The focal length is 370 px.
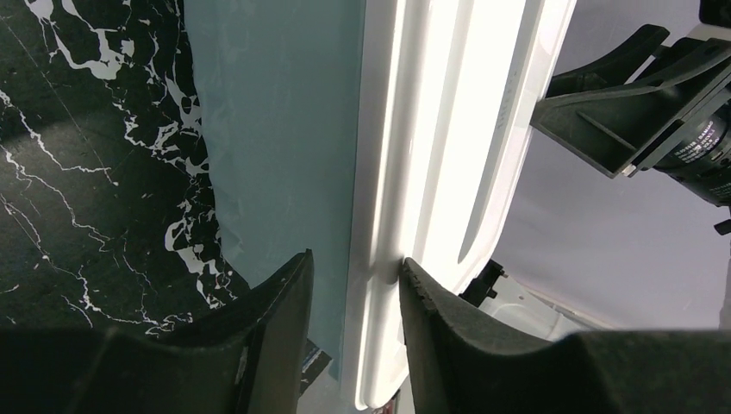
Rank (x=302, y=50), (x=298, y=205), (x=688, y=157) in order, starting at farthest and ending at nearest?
1. (x=688, y=157)
2. (x=298, y=205)
3. (x=302, y=50)

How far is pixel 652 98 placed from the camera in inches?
9.63

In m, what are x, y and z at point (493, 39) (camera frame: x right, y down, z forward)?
(0.054, -0.068, 0.148)

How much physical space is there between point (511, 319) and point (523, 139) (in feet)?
0.977

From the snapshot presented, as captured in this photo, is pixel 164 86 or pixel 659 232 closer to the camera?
pixel 164 86

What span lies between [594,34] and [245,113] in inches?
21.24

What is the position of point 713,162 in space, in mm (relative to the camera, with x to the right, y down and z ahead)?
(263, -36, 273)

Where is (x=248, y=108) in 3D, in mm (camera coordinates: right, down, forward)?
(-51, -48, 173)

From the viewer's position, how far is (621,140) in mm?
257

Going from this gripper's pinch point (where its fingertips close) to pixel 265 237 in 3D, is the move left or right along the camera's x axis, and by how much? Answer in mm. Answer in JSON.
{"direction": "left", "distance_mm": 49}

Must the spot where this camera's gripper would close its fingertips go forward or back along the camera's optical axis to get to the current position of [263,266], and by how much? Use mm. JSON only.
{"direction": "forward", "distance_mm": 73}

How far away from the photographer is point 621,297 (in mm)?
701

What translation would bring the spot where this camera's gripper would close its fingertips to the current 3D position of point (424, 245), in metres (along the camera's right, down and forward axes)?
(0.031, -0.002, 0.015)

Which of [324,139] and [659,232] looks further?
[659,232]

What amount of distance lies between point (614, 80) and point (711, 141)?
0.078 m

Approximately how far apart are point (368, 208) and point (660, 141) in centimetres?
24.8

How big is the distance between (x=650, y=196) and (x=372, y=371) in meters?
0.617

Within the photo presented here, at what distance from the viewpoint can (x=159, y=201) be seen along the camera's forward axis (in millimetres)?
223

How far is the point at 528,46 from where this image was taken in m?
0.187

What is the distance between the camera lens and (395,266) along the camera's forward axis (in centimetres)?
14.1

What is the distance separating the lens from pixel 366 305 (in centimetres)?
14.9

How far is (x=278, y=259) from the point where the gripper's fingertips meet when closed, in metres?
0.069

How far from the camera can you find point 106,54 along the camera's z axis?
6.78 inches

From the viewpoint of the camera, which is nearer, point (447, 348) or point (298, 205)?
point (447, 348)

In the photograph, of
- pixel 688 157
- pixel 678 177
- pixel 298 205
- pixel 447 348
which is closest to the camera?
pixel 447 348

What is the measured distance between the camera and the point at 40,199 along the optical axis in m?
0.172

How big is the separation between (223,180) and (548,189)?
620 millimetres
